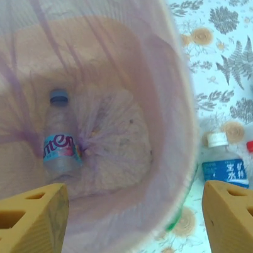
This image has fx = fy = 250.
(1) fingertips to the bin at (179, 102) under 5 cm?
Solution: No.
